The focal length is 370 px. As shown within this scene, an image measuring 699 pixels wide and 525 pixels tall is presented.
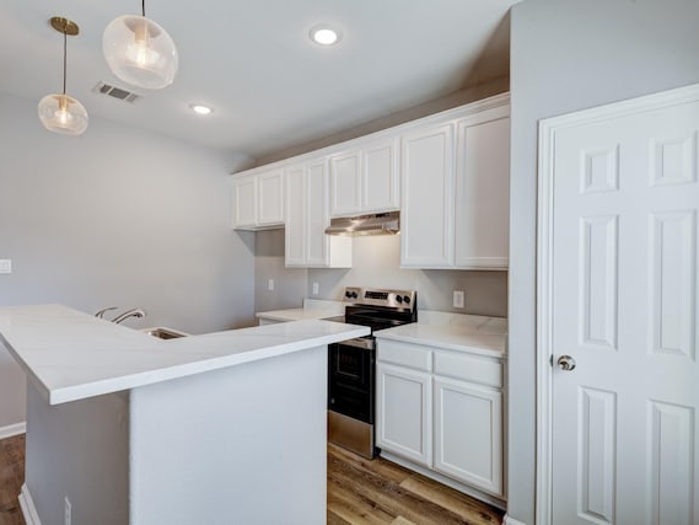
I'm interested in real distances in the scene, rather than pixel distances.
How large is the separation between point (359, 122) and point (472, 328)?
1.98 metres

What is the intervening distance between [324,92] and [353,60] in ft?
1.55

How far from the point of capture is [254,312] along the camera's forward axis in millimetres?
4437

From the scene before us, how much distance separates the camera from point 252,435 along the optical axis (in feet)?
4.29

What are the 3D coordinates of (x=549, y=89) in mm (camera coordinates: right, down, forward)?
(919, -797, 1742)

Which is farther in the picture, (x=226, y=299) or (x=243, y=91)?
(x=226, y=299)

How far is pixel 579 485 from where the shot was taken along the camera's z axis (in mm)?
1680

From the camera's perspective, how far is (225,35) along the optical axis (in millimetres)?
2034

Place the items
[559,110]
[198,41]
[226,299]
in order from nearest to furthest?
[559,110] < [198,41] < [226,299]

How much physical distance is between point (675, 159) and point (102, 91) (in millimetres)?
3418

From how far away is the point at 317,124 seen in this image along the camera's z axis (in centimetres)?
338

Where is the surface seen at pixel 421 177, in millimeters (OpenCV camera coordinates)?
(487, -572, 2539)

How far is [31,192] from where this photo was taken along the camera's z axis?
2.85 meters

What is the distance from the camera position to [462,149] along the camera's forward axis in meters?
2.34

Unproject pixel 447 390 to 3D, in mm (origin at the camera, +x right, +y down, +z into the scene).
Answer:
(561, 732, 2158)

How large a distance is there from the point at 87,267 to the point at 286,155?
86.2 inches

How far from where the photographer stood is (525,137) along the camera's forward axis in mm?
1813

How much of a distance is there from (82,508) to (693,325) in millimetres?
2309

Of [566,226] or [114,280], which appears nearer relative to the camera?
[566,226]

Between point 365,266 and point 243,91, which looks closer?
point 243,91

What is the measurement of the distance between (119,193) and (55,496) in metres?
2.52

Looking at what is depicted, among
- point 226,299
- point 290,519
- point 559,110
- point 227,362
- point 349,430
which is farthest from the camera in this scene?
point 226,299

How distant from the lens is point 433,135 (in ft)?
8.10
